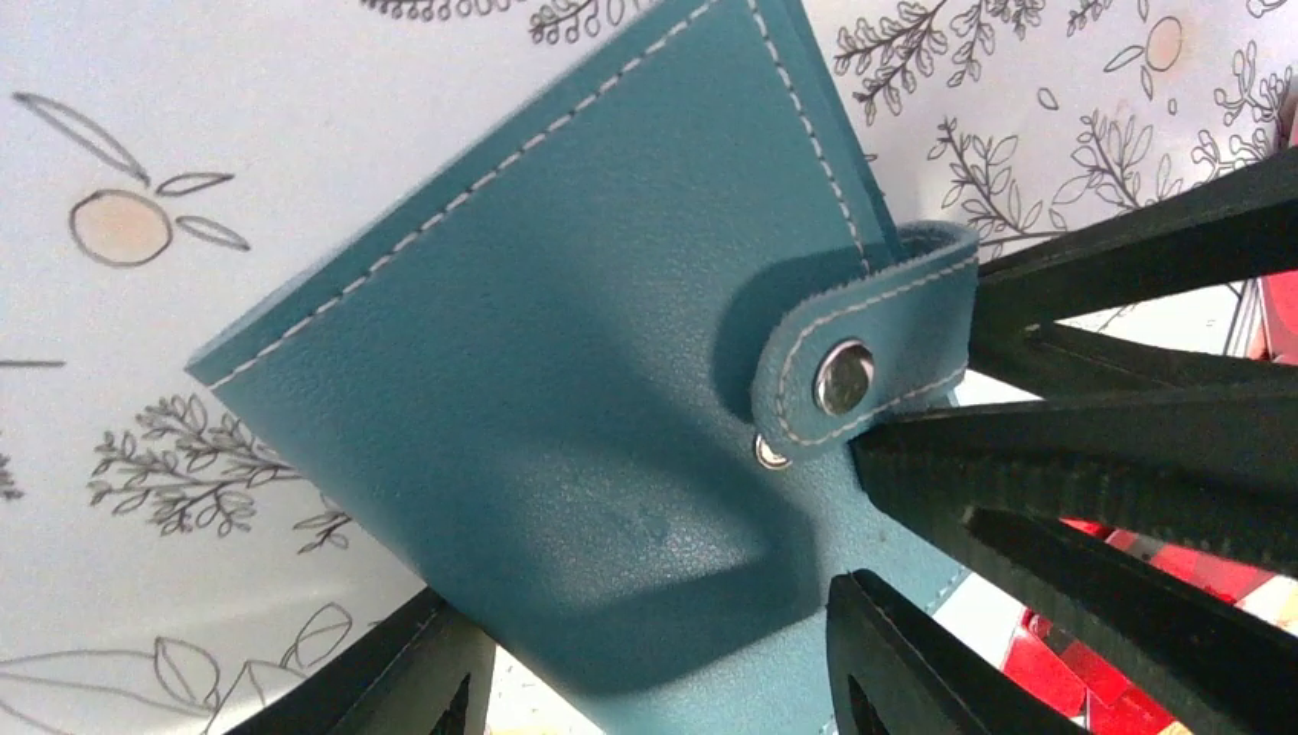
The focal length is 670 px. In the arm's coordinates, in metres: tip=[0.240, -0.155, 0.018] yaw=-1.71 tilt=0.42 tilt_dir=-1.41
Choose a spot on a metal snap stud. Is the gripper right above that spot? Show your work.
Metal snap stud: at (845, 374)
Where the gripper would land: (664, 605)
Gap right in the picture ≈ 0.019 m
Gap up in the picture ≈ 0.035 m
Picture right, in the arm's axes = (cos(yaw), sin(yaw)) = (cos(-1.71), sin(-1.71)) = (-0.139, -0.990)
Picture up, in the arm's axes = (-sin(yaw), cos(yaw)) = (0.990, -0.139)
Move = gap right × picture right + gap up × picture up = 0.019 × (-0.139, -0.990) + 0.035 × (0.990, -0.139) = (0.032, -0.024) m
Goal = tip + move = (0.240, -0.155) + (0.032, -0.024) = (0.272, -0.179) m
Distance to move = √(0.032² + (-0.024)²) = 0.040 m
Lined up (within 0.02 m)? 0.040 ≥ 0.02, so no
